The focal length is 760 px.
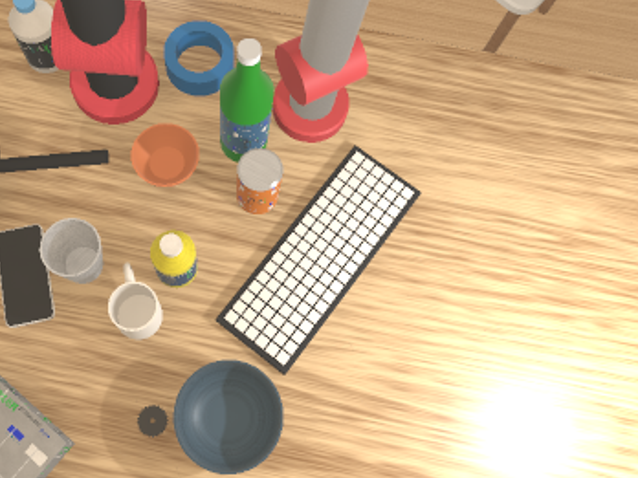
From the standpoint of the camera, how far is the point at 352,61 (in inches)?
42.02

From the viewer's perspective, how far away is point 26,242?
1.130 m

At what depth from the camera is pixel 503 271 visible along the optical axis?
1.216 m

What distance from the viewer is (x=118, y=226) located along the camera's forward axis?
1.162 metres

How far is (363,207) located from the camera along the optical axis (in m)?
1.199

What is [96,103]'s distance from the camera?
1.174 meters

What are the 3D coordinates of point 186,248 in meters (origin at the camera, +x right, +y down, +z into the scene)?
(-0.184, 0.013, 1.051)

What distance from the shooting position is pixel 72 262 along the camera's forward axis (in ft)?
3.724

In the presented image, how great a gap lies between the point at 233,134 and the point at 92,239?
25.7 cm

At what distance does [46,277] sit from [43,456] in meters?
0.261

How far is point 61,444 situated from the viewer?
3.320 ft

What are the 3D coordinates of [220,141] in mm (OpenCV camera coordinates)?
(-156, -154, 1198)

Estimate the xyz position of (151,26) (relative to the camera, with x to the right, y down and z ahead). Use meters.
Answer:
(-0.284, -0.361, 1.259)

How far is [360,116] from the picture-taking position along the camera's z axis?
125.9cm
